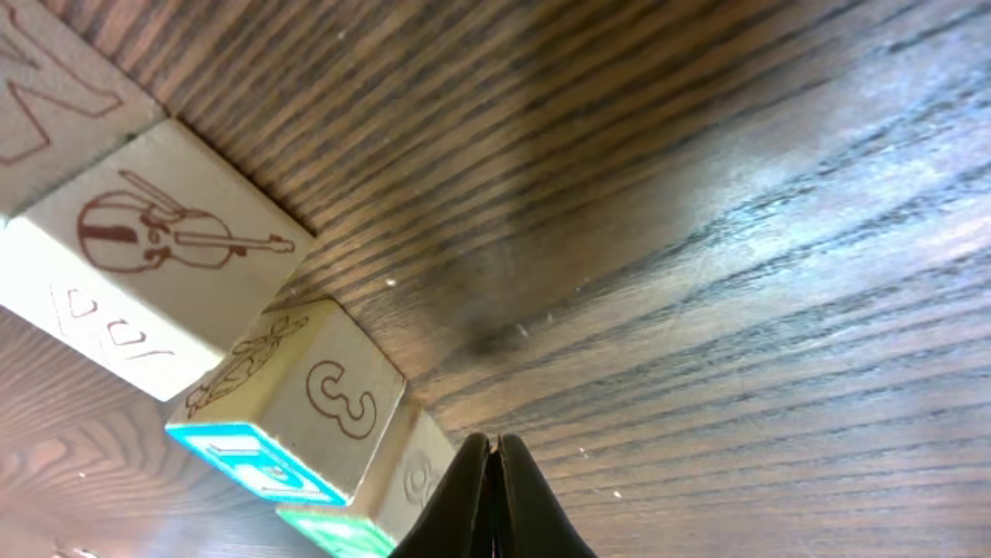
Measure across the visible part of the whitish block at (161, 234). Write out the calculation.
Real size ≈ 3.8 cm
Opposite edges: (71, 344), (222, 161)
Size in pixels = √((222 - 71)² + (344 - 161)²) = 237 px
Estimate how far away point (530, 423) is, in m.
0.12
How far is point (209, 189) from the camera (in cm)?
8.2
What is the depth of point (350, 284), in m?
0.10
